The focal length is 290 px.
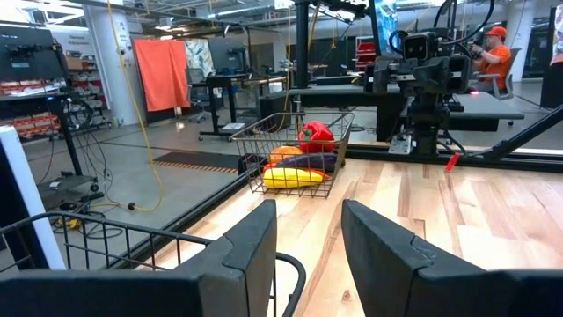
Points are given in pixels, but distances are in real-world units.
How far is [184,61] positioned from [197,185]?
3694 mm

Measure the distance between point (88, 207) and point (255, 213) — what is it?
3.029 metres

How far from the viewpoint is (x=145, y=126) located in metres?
5.622

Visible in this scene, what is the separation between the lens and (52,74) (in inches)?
95.62

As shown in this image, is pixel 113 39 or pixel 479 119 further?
pixel 113 39

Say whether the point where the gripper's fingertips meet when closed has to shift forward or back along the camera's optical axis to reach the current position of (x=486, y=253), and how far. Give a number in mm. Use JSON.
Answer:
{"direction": "forward", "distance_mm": 260}

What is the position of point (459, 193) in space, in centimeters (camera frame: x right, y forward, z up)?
(33.1, 53.3, -6.0)

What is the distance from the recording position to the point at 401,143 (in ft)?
2.504

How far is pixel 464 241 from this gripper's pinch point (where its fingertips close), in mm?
385

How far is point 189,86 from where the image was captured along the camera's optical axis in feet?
18.430

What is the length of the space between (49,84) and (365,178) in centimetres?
299.9

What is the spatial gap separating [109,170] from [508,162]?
386.0 centimetres

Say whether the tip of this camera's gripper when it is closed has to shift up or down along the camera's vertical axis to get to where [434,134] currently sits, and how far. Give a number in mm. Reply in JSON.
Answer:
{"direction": "up", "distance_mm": 83}

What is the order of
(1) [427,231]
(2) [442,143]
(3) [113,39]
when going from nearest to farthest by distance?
1. (1) [427,231]
2. (2) [442,143]
3. (3) [113,39]

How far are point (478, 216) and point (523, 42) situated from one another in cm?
566.0

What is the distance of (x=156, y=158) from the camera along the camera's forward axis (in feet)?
12.537

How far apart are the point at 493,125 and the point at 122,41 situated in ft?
19.429

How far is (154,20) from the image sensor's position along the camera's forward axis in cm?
540.1

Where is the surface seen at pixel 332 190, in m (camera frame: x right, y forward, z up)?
(0.100, 0.581, -0.060)

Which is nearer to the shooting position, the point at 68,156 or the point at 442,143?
the point at 442,143

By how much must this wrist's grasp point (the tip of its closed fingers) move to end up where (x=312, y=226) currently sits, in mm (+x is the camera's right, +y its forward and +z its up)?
(36, 347, -86)

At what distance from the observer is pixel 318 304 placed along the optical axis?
1.014 ft

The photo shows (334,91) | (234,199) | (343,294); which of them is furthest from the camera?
(334,91)

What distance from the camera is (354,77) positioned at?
3.904 feet

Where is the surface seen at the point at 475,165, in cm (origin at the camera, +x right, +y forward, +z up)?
(44.1, 65.1, -1.1)

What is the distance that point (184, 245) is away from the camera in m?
0.431
